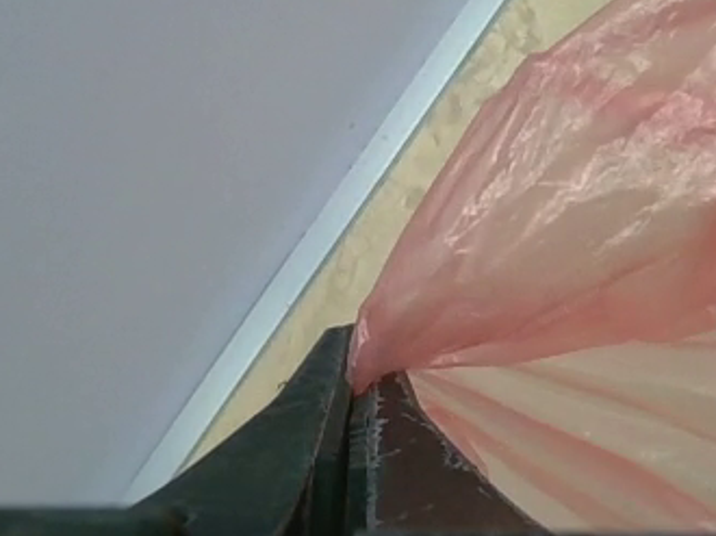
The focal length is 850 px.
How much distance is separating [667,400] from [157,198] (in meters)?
0.255

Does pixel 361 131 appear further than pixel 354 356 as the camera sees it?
Yes

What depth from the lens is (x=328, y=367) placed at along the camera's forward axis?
4.88 inches

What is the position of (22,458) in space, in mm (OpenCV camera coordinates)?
(-172, 97, 450)

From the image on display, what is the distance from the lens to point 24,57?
337 mm

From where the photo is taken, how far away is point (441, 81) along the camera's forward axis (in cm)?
47.8

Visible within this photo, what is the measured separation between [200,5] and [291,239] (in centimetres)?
15.7

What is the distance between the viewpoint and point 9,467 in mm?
447

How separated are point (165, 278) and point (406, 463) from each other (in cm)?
37.9

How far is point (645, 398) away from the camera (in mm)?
315

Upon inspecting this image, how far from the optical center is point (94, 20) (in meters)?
0.349

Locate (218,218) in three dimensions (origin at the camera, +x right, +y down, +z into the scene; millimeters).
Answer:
(-74, -27, 457)

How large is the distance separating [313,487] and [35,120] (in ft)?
1.022

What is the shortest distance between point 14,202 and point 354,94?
0.644ft

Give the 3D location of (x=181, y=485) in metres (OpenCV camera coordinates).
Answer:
(-0.017, 0.021, 0.087)

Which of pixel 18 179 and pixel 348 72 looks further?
pixel 348 72

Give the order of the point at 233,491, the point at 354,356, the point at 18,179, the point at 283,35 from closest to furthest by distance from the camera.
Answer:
the point at 233,491 < the point at 354,356 < the point at 18,179 < the point at 283,35

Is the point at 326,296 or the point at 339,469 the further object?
the point at 326,296

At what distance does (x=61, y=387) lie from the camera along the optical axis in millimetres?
443

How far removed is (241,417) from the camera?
0.476m

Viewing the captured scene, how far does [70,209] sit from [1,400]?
0.339 feet

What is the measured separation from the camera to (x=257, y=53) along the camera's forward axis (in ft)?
1.368

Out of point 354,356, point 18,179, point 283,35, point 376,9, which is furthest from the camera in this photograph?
point 376,9
